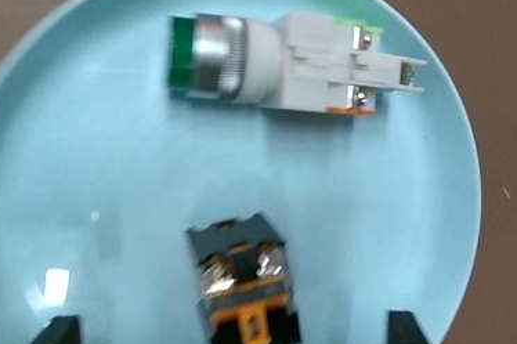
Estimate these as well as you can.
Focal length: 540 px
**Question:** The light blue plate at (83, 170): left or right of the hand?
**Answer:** left

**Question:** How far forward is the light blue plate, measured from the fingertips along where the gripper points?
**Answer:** about 0.020 meters

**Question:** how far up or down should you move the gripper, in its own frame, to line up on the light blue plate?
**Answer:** up by 0.045 meters

